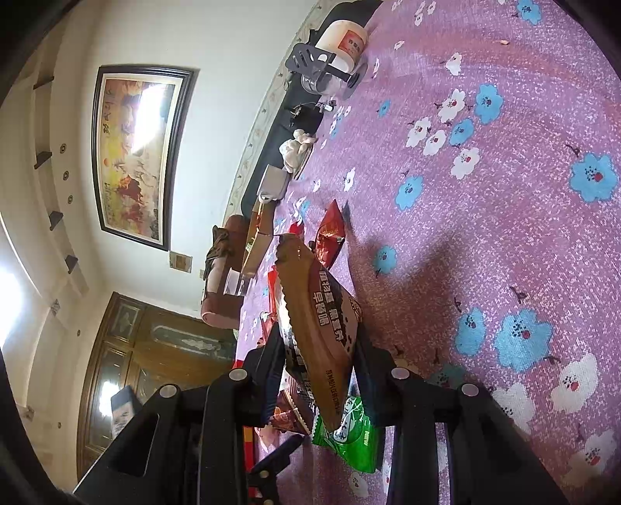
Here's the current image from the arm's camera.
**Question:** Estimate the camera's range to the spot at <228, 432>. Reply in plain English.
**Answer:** In this image, the depth of the spot at <228, 432> is roughly 4.9 centimeters.

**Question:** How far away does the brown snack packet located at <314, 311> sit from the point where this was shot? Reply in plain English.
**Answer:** The camera sees the brown snack packet located at <314, 311> at a depth of 9.0 centimeters.

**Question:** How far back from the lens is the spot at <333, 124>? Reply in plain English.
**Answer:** From the lens, the spot at <333, 124> is about 34.9 centimeters away.

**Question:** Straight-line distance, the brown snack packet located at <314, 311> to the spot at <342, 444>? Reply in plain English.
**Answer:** The straight-line distance between the brown snack packet located at <314, 311> and the spot at <342, 444> is 8.2 centimeters.

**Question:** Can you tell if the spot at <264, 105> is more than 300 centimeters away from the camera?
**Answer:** No.

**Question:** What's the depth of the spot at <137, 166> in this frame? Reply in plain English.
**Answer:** The depth of the spot at <137, 166> is 157.4 centimeters.

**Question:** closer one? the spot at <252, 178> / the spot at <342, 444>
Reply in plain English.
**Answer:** The nearer to the camera, of the spot at <252, 178> and the spot at <342, 444>, is the spot at <342, 444>.

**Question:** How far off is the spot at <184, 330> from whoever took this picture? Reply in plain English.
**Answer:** The depth of the spot at <184, 330> is 310.4 centimeters.

